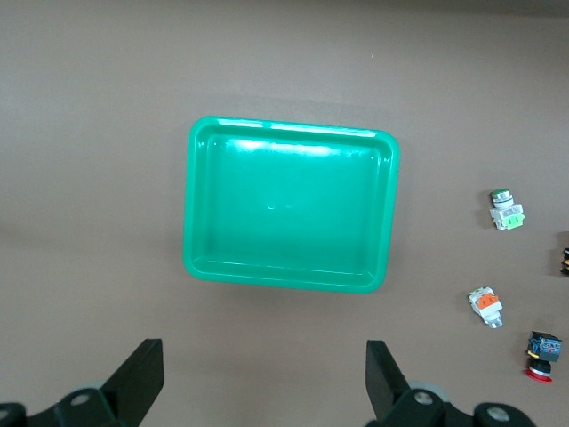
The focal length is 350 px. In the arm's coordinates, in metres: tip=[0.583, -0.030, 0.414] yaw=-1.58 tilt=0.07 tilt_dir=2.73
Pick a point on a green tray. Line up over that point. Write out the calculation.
Green tray: at (291, 200)
Spot straight below the gripper: (287, 217)
Offset right in the picture ≈ 0.007 m
Offset up in the picture ≈ 0.028 m
Picture right, in the arm's axes = (cos(yaw), sin(yaw)) = (cos(-1.58), sin(-1.58)) = (-0.009, -1.000)
Picture up, in the arm's axes = (-sin(yaw), cos(yaw)) = (1.000, -0.009)
Move = offset right × picture right + offset up × picture up = 0.007 × (-0.009, -1.000) + 0.028 × (1.000, -0.009) = (0.028, -0.007) m
New position = tip + move = (0.583, -0.030) + (0.028, -0.007) = (0.611, -0.037) m
Length of the move = √(0.028² + (-0.007)²) = 0.029 m
Lined up before moving (within 0.02 m)? 0.029 ≥ 0.02, so no
